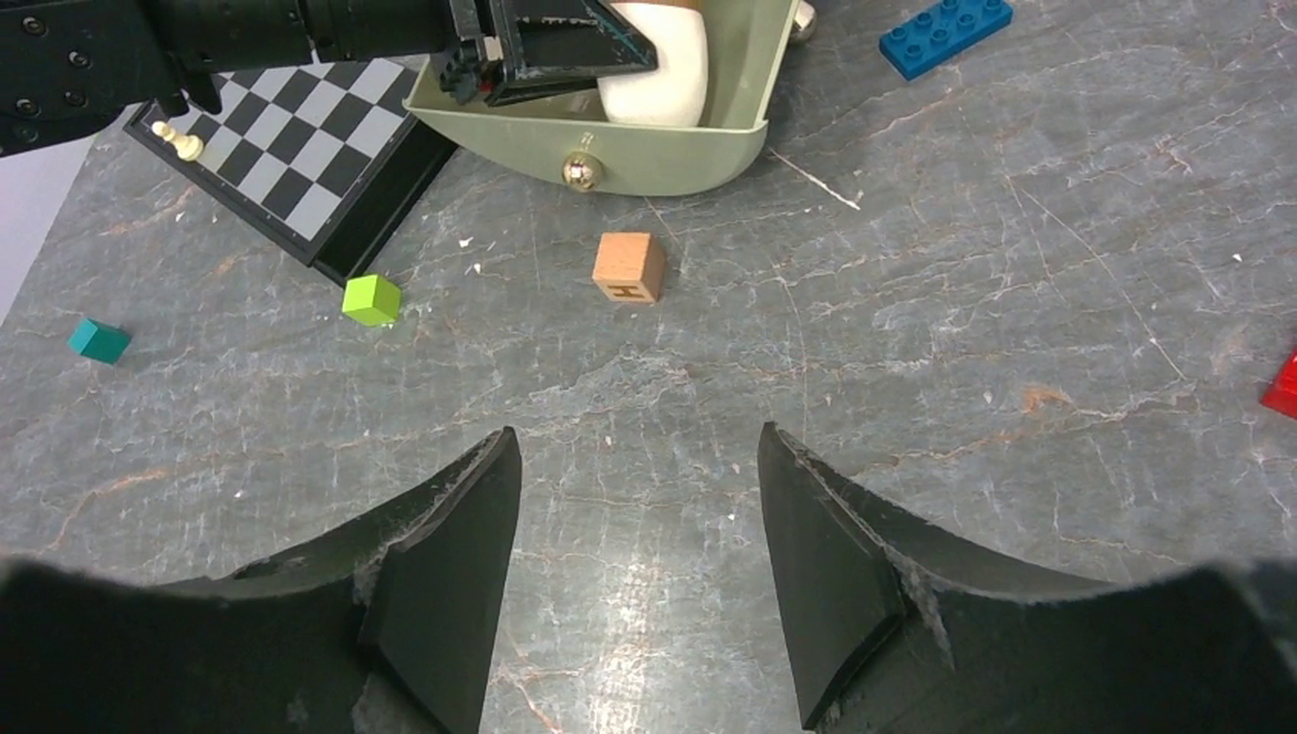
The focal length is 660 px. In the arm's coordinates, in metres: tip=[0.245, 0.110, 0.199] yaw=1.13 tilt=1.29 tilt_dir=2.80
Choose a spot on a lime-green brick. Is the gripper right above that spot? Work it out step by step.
Lime-green brick: at (370, 298)
Where the gripper would land: (774, 545)
Offset right in the image ≈ -0.244 m
Offset up in the image ≈ 0.163 m
Image right, in the arm's axes = (cos(yaw), sin(yaw)) = (cos(1.13), sin(1.13)) = (0.427, 0.904)
Image up, in the arm's axes = (-sin(yaw), cos(yaw)) = (-0.904, 0.427)
Move = offset right × image right + offset up × image up = -0.244 × (0.427, 0.904) + 0.163 × (-0.904, 0.427) = (-0.252, -0.151) m
Goal = tip + move = (0.245, 0.110) + (-0.252, -0.151) = (-0.007, -0.041) m
Distance to move = √((-0.252)² + (-0.151)²) = 0.294 m
Lined up (within 0.02 m)? 0.294 ≥ 0.02, so no
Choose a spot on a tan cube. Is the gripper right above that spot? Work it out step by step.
Tan cube: at (632, 259)
Where the gripper would land: (774, 545)
Offset right in the image ≈ -0.061 m
Offset up in the image ≈ 0.152 m
Image right, in the arm's axes = (cos(yaw), sin(yaw)) = (cos(1.13), sin(1.13)) = (0.427, 0.904)
Image up, in the arm's axes = (-sin(yaw), cos(yaw)) = (-0.904, 0.427)
Move = offset right × image right + offset up × image up = -0.061 × (0.427, 0.904) + 0.152 × (-0.904, 0.427) = (-0.163, 0.010) m
Goal = tip + move = (0.245, 0.110) + (-0.163, 0.010) = (0.082, 0.120) m
Distance to move = √((-0.163)² + 0.010²) = 0.163 m
Lined up (within 0.02 m)? 0.163 ≥ 0.02, so no
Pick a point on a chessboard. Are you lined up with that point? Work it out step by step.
Chessboard: at (321, 161)
Where the gripper would land: (774, 545)
Offset right in the image ≈ -0.295 m
Offset up in the image ≈ 0.276 m
Image right, in the arm's axes = (cos(yaw), sin(yaw)) = (cos(1.13), sin(1.13)) = (0.427, 0.904)
Image up, in the arm's axes = (-sin(yaw), cos(yaw)) = (-0.904, 0.427)
Move = offset right × image right + offset up × image up = -0.295 × (0.427, 0.904) + 0.276 × (-0.904, 0.427) = (-0.375, -0.149) m
Goal = tip + move = (0.245, 0.110) + (-0.375, -0.149) = (-0.130, -0.039) m
Distance to move = √((-0.375)² + (-0.149)²) = 0.404 m
Lined up (within 0.02 m)? 0.404 ≥ 0.02, so no
